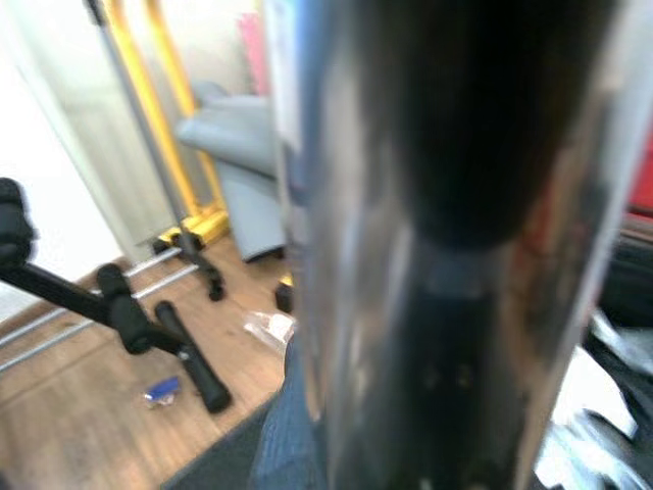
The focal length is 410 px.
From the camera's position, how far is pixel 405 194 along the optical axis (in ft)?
0.31

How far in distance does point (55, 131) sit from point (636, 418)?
1.23 m

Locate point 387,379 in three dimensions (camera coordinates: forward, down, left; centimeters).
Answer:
(10.9, 3.6, -1.6)

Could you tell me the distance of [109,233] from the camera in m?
1.17

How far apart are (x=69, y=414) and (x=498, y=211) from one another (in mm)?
1033

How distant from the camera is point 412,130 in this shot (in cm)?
9.0

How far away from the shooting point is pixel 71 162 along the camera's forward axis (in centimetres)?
104.9

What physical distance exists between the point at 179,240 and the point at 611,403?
1.06m

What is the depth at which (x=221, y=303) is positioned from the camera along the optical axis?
3.433 ft

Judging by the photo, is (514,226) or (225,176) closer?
(514,226)

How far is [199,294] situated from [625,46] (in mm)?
1096

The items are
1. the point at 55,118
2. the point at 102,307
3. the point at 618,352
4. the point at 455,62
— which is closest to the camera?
the point at 455,62

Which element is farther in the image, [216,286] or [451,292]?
[216,286]

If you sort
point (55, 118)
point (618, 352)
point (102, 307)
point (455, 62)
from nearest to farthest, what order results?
1. point (455, 62)
2. point (618, 352)
3. point (102, 307)
4. point (55, 118)

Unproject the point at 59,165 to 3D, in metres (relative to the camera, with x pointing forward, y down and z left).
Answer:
(1.035, -0.189, 0.671)

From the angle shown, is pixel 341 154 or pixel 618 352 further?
pixel 618 352

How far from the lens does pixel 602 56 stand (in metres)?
0.08

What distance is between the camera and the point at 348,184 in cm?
9.8

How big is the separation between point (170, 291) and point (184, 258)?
0.372 ft

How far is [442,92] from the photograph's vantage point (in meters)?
0.09

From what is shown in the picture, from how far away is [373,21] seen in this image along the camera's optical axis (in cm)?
8.4

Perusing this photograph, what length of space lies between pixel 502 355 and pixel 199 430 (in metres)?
0.81

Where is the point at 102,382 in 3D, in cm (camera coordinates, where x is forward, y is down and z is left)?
(91.7, 31.3, 49.9)
